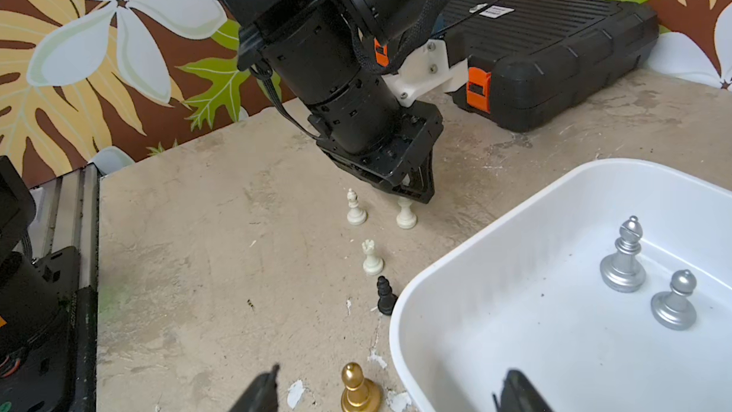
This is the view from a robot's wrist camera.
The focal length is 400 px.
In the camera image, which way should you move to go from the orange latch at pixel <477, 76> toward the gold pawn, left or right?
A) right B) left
B)
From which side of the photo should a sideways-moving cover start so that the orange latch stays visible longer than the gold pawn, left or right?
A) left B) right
A)
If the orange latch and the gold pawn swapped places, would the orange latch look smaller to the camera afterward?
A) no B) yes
A)
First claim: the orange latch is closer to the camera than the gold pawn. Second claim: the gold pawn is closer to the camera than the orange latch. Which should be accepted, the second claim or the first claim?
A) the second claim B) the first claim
A)
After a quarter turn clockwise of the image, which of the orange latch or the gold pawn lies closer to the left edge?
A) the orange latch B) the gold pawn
B)
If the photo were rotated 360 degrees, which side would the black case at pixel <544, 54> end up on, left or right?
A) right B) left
A)
